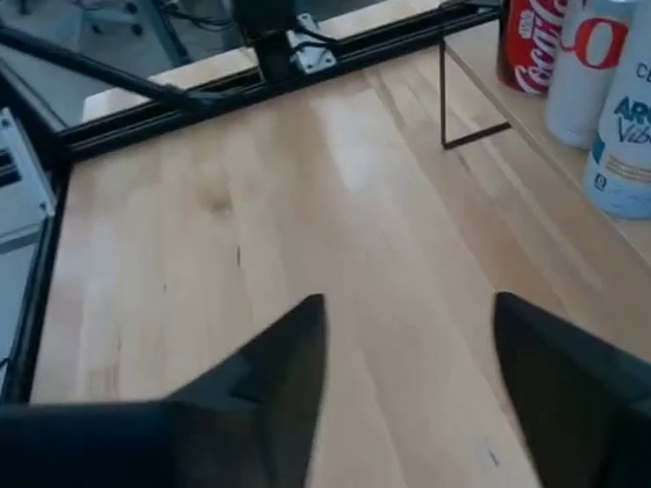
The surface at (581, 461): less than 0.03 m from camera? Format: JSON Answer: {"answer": false}
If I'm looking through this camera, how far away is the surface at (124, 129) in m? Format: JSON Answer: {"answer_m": 0.706}
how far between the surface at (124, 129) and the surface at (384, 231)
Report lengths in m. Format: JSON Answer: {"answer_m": 0.461}
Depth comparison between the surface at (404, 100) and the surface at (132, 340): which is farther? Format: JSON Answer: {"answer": "surface at (404, 100)"}
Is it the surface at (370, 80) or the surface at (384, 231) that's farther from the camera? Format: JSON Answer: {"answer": "surface at (370, 80)"}
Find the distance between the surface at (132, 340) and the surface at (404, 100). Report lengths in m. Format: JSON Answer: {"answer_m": 0.464}
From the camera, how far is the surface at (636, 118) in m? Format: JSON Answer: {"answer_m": 0.213}
